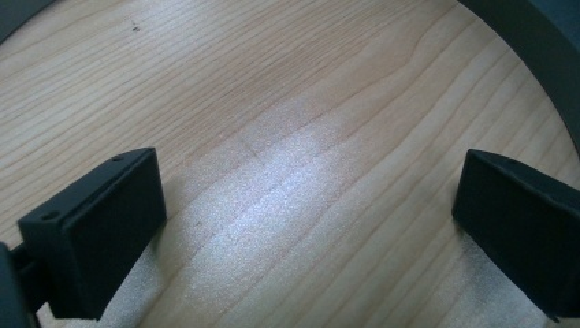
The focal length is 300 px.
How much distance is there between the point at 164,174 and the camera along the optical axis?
0.101 metres

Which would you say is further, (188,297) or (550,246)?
(188,297)

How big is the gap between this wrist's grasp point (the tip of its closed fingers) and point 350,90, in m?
0.034

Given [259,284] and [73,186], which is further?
[259,284]

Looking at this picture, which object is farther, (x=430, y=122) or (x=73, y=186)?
(x=430, y=122)

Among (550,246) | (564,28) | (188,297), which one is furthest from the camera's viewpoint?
(564,28)

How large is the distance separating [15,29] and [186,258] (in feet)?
0.406

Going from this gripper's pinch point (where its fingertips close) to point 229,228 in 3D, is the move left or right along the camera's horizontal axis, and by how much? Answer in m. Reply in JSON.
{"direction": "left", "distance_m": 0.029}

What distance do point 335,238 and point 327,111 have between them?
0.154 ft

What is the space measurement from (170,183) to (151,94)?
3.8cm

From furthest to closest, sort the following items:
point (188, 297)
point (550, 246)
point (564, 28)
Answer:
1. point (564, 28)
2. point (188, 297)
3. point (550, 246)

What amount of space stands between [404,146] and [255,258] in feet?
0.212

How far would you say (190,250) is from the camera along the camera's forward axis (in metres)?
0.091

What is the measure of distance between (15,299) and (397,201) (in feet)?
0.311

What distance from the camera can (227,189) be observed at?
0.325 ft

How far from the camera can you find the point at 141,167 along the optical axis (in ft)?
0.241

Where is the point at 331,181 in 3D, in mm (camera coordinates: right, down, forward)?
(14, 6, 101)

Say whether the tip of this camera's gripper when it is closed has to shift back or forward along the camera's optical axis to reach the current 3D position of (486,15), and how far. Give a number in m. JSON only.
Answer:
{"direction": "forward", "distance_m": 0.018}

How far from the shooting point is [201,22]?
0.128m

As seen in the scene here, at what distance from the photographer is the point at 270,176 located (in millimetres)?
101

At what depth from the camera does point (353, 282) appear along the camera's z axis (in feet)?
0.291

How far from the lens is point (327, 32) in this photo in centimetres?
12.7

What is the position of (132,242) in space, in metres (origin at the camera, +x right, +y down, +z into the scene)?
(-0.038, 0.019, 0.071)

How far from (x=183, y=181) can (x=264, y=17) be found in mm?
81

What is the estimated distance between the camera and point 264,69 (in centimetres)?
11.9

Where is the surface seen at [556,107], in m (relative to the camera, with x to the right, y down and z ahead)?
(0.103, -0.022, 0.114)

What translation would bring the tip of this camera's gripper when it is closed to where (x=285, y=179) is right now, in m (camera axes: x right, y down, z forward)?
(-0.011, 0.003, -0.011)
